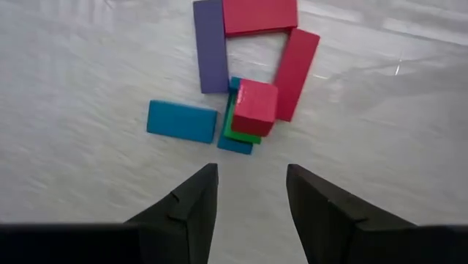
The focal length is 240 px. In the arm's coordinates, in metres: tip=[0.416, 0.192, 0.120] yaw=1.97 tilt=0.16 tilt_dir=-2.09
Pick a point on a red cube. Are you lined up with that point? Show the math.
Red cube: pixel (255, 107)
Spot straight below the gripper: (258, 134)
Gap right in the image ≈ -0.003 m
Gap up in the image ≈ 0.022 m
Image right, in the arm's axes = (cos(yaw), sin(yaw)) = (cos(1.97), sin(1.97)) = (-0.389, 0.921)
Image up, in the arm's axes = (-sin(yaw), cos(yaw)) = (-0.921, -0.389)
Move = gap right × image right + gap up × image up = -0.003 × (-0.389, 0.921) + 0.022 × (-0.921, -0.389) = (-0.019, -0.011) m
Goal = tip + move = (0.416, 0.192) + (-0.019, -0.011) = (0.397, 0.181) m
Distance to move = √((-0.019)² + (-0.011)²) = 0.022 m
Lined up (within 0.02 m)? 0.022 ≥ 0.02, so no
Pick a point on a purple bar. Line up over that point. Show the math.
Purple bar: pixel (210, 45)
Spot straight below the gripper: (258, 134)
Gap right in the image ≈ -0.041 m
Gap up in the image ≈ 0.067 m
Image right, in the arm's axes = (cos(yaw), sin(yaw)) = (cos(1.97), sin(1.97)) = (-0.389, 0.921)
Image up, in the arm's axes = (-sin(yaw), cos(yaw)) = (-0.921, -0.389)
Move = gap right × image right + gap up × image up = -0.041 × (-0.389, 0.921) + 0.067 × (-0.921, -0.389) = (-0.046, -0.064) m
Goal = tip + move = (0.416, 0.192) + (-0.046, -0.064) = (0.370, 0.128) m
Distance to move = √((-0.046)² + (-0.064)²) = 0.079 m
Lined up already (within 0.02 m)? 0.079 ≥ 0.02, so no
